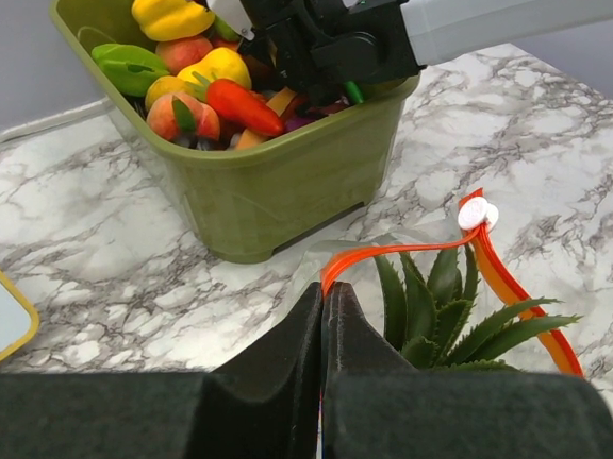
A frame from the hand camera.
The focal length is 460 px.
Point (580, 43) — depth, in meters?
0.741 m
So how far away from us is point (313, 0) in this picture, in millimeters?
358 mm
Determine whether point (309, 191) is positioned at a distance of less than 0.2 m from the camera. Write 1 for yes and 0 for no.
0
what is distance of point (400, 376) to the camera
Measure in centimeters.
3.3 cm
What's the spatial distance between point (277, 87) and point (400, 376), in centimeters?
61.8 cm
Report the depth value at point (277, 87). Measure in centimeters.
61.7 cm
